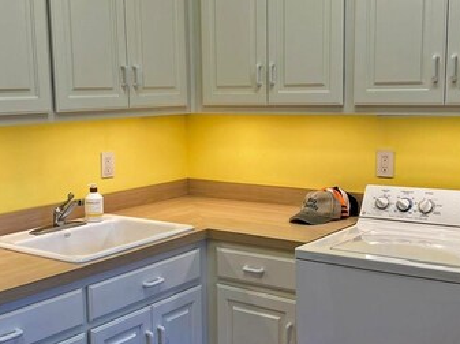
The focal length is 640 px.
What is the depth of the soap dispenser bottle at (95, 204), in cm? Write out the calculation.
Edge pixels: (93, 184), (93, 220)
Real size ~ 15.7 cm
Size in pixels = 220 - 184 = 36 px
Distance from the camera = focal length * real size / size in pixels = 640 * 15.7 / 36 = 279.1 cm
